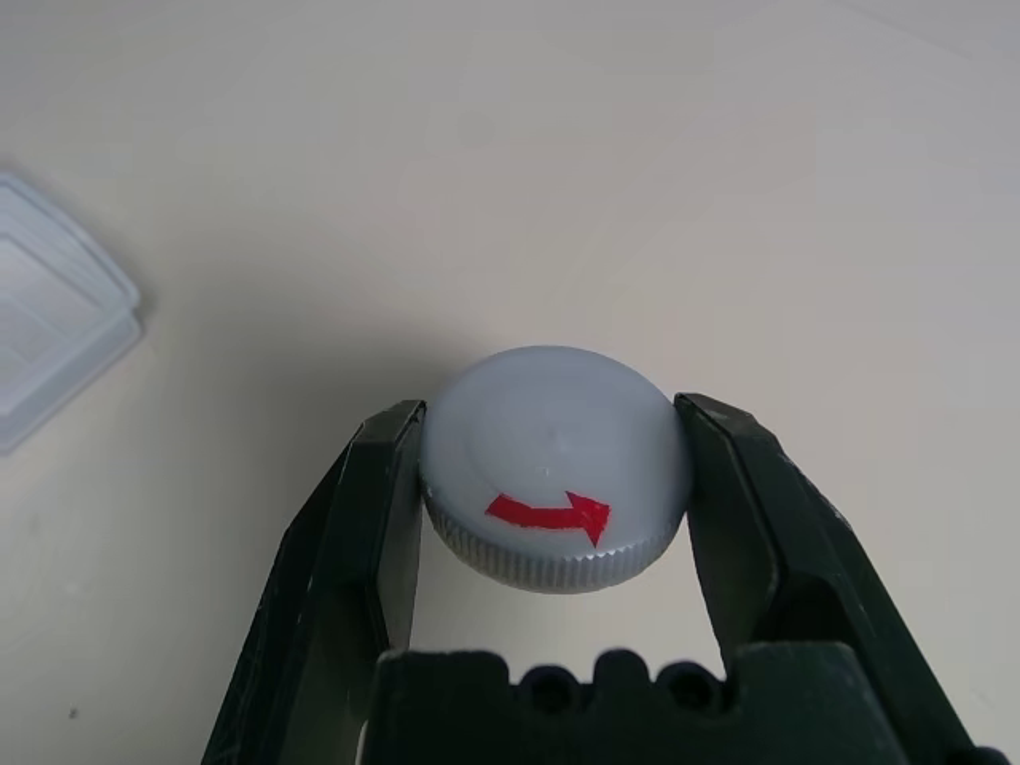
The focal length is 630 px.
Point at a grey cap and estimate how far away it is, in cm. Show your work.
Location: (555, 469)
Endpoints: (419, 470), (690, 470)
Size in the image = 690 - 419 = 271 px
Real size ≈ 5.0 cm
Distance from the camera = focal length * real size / size in the image = 630 * 5.0 / 271 = 11.6 cm
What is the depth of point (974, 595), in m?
0.21
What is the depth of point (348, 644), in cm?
7.9
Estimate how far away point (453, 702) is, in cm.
5.9
